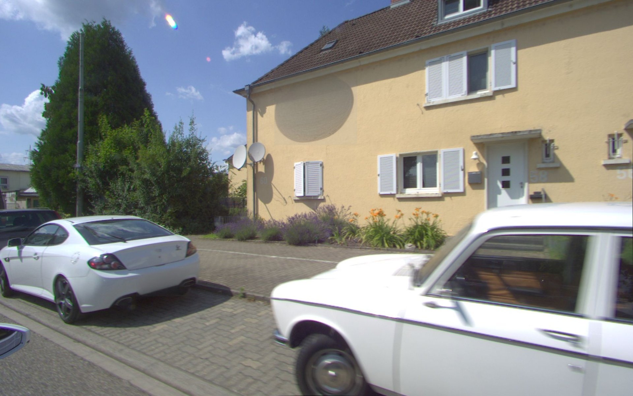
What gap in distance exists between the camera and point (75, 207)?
19011 millimetres

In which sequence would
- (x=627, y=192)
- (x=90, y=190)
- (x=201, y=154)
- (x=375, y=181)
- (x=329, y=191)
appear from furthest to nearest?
1. (x=90, y=190)
2. (x=201, y=154)
3. (x=329, y=191)
4. (x=375, y=181)
5. (x=627, y=192)

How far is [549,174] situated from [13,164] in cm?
7630

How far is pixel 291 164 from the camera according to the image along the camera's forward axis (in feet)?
44.6

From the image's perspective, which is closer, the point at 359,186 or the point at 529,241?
the point at 529,241

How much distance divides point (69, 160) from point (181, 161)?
8.73 m

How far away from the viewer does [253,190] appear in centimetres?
1474

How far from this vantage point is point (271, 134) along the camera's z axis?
14.2m

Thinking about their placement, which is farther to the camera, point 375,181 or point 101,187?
point 101,187

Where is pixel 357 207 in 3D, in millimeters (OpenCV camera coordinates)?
(1496, 121, 11936)

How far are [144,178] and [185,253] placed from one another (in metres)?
11.6

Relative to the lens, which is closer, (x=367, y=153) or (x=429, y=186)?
(x=429, y=186)

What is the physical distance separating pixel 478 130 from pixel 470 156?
77 cm

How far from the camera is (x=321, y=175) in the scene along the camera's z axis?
41.8 ft

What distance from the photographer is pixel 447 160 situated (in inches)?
401

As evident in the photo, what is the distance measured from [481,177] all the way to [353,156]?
436cm

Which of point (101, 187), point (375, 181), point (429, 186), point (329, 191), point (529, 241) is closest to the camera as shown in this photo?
point (529, 241)

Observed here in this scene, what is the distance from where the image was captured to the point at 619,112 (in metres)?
8.06

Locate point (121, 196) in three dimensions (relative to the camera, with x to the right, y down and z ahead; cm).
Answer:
(-1009, -38, 1668)

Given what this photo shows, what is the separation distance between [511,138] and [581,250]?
27.2 feet

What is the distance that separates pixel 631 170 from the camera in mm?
7951

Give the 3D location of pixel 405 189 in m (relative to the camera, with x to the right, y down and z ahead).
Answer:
(3.04, -0.46, 11.17)

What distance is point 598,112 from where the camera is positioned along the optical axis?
8272mm
